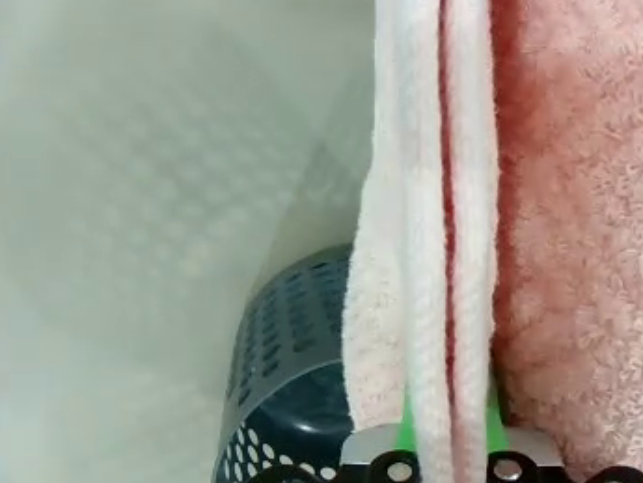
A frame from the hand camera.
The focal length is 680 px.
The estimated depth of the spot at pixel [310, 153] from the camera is 501mm.
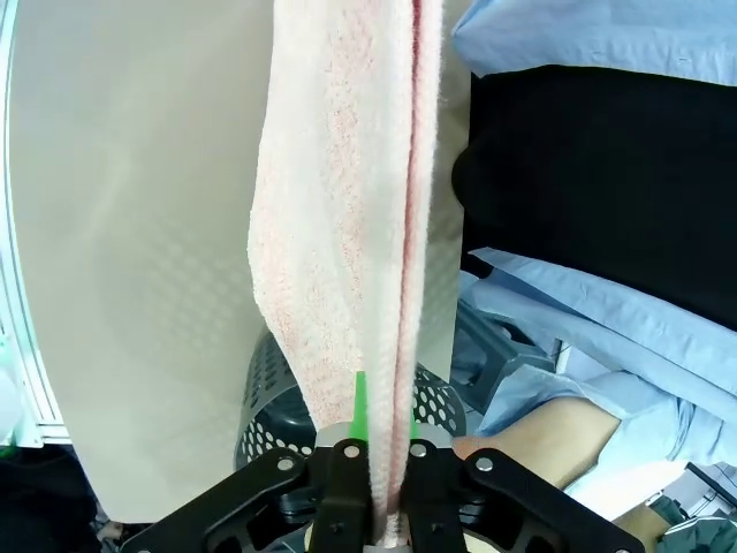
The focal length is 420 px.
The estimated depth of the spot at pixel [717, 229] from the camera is 248mm.
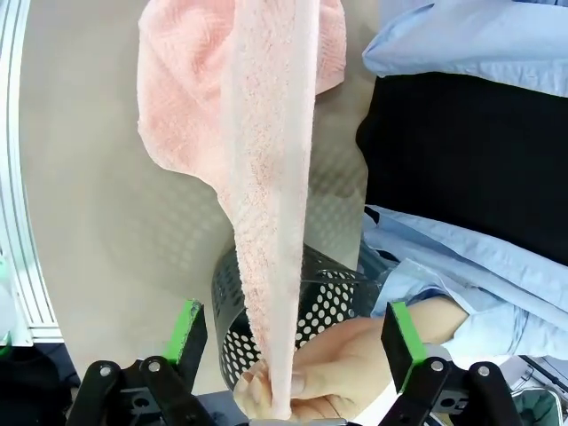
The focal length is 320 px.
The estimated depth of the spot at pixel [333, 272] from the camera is 375mm.
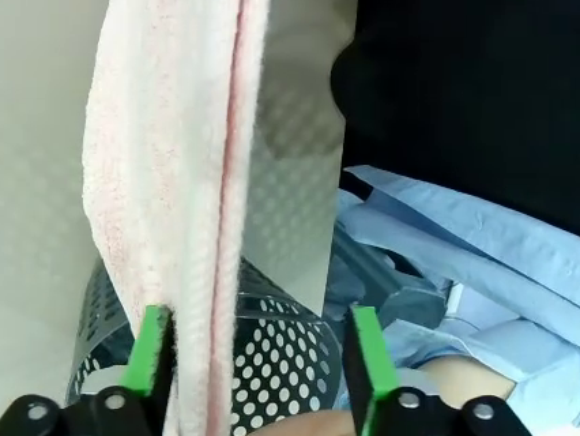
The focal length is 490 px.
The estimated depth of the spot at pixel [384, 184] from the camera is 501mm.
